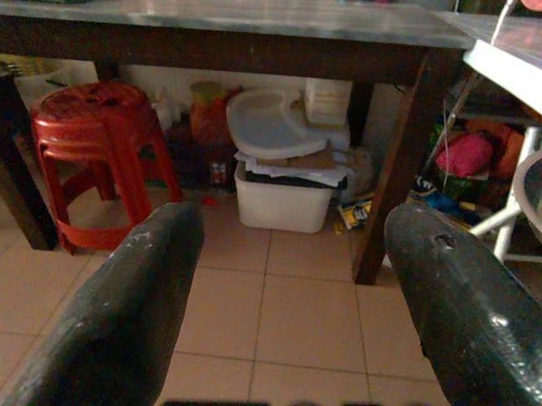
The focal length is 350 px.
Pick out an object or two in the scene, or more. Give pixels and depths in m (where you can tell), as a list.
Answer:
- white lid (267, 122)
- dark wooden table (254, 33): 0.576 m
- white bin (283, 198): 1.039 m

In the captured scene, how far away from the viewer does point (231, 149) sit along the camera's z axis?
1193mm

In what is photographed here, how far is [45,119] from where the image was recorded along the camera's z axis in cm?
79.1

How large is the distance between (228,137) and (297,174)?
313mm

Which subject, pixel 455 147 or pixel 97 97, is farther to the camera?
pixel 455 147

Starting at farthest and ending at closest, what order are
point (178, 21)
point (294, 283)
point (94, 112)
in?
point (294, 283) > point (94, 112) > point (178, 21)

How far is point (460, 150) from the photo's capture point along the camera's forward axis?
1.061m

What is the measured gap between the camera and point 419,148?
0.712 metres

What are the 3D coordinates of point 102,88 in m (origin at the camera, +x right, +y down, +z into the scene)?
(-0.455, -0.309, 0.907)

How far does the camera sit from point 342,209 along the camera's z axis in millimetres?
1112

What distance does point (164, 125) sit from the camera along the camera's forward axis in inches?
45.70

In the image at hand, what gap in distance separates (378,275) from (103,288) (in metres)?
1.051

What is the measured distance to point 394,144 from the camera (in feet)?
2.410

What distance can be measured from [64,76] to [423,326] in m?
1.361

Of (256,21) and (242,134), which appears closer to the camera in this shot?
(256,21)

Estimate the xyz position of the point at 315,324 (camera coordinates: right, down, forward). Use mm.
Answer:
(109, 319, 912)

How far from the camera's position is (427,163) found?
3.586 feet

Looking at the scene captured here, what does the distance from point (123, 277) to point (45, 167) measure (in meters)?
0.972
